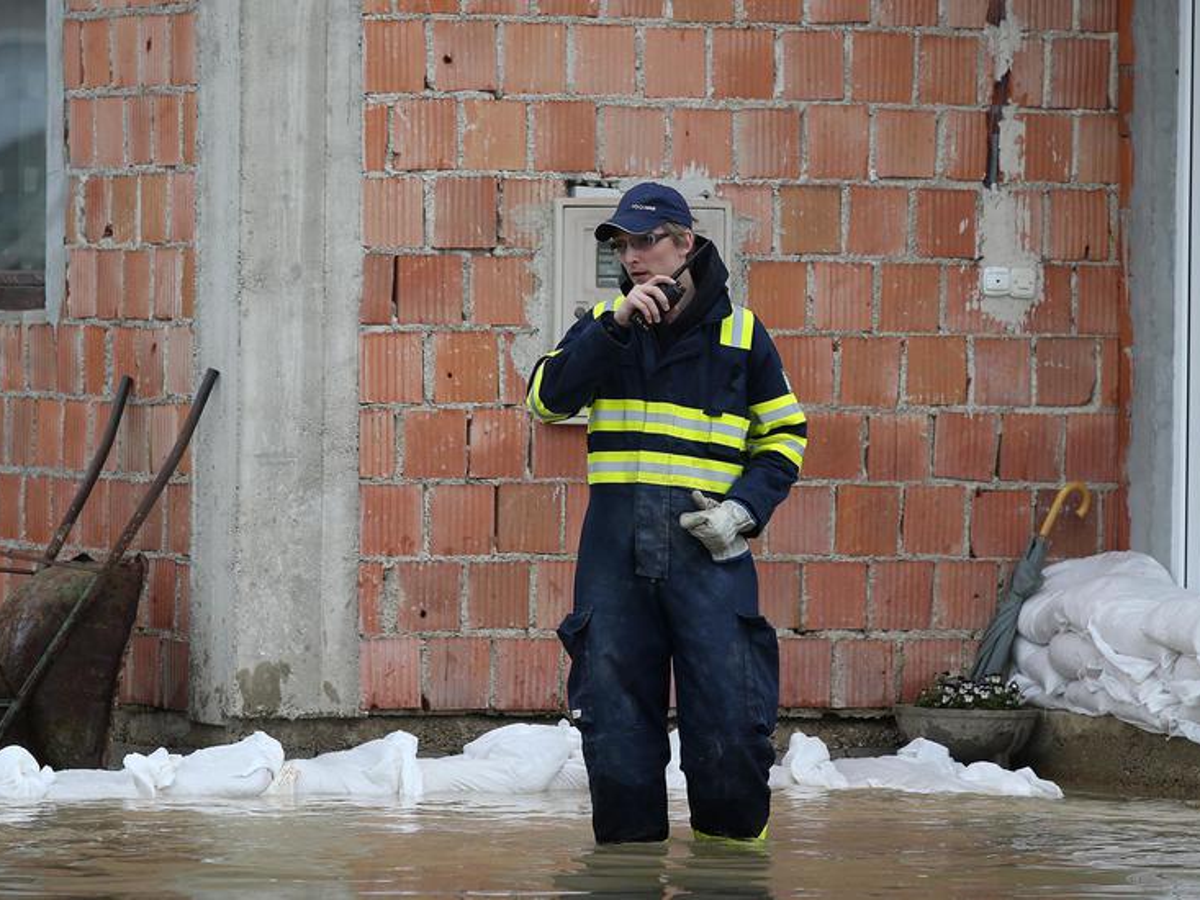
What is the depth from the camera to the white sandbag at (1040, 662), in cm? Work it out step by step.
Edges: (1014, 645), (1065, 687)
Actual span across the line of sight ≈ 26.1 cm
Span in the image = √((1065 - 1014)² + (687 - 645)²) = 66 px
Focal length ≈ 4840 px
Distance = focal length × actual span / span in the image = 4840 × 26.1 / 66 = 1914.0 cm
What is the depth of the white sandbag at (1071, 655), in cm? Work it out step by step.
Edges: (1047, 655), (1100, 655)
Actual span across the line of sight ≈ 20.2 cm
Span in the image = 1100 - 1047 = 53 px
Distance = focal length × actual span / span in the image = 4840 × 20.2 / 53 = 1844.7 cm
